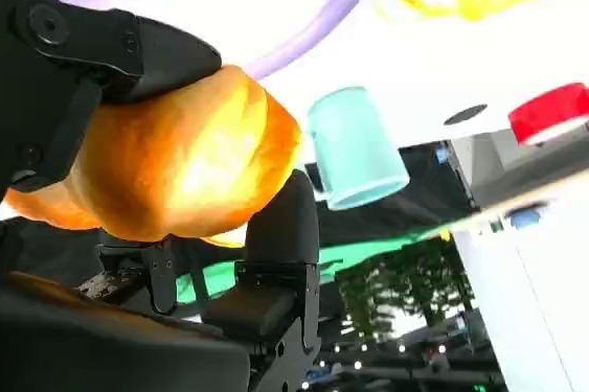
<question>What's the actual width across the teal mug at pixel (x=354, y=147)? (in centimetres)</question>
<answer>around 6.8 cm</answer>
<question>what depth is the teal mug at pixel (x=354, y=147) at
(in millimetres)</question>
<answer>around 357 mm</answer>
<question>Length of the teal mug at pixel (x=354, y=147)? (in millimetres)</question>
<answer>around 110 mm</answer>
